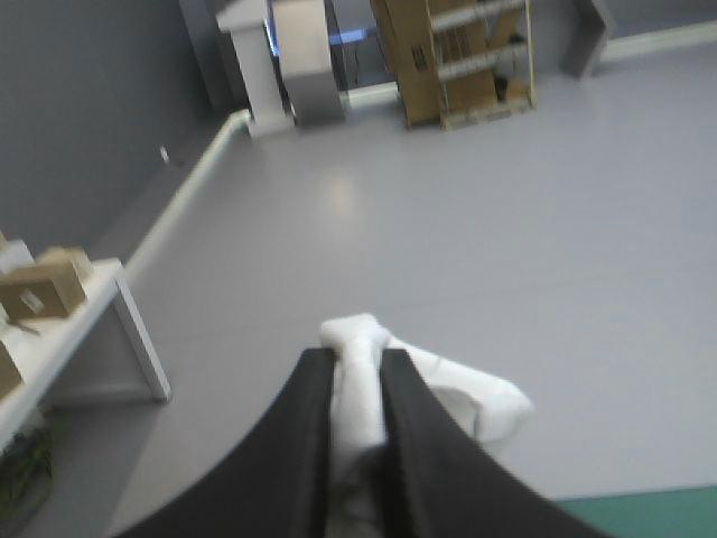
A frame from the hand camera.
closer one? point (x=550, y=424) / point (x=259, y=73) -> point (x=550, y=424)
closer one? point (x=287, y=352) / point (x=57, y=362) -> point (x=57, y=362)
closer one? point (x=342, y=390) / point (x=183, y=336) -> point (x=342, y=390)
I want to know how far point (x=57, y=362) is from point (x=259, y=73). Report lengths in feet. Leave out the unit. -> 12.9
